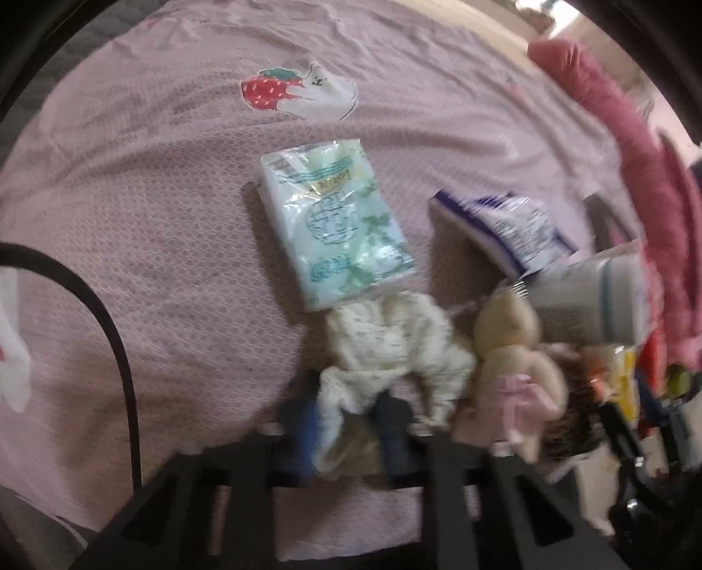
Query: Estimate the camera's range to the surface at (263, 177). Answer in centimeters. No need to be exact. Don't use digits.
Result: eleven centimetres
Query: Of the surface at (123, 248) and the surface at (355, 134), which sits deeper in the scene?
Result: the surface at (355, 134)
Query: I'd like the distance from the camera to the surface at (531, 416). Answer in centimeters. No need to be exact. Don't use digits.
Result: nine centimetres
Query: What is the distance between the camera and the surface at (435, 164) in centimeters? No need to be exact. Don't use digits.
Result: sixteen centimetres
Query: distance camera the surface at (385, 110)
Answer in centimeters. No need to be exact. Don't use digits.
Result: seventeen centimetres
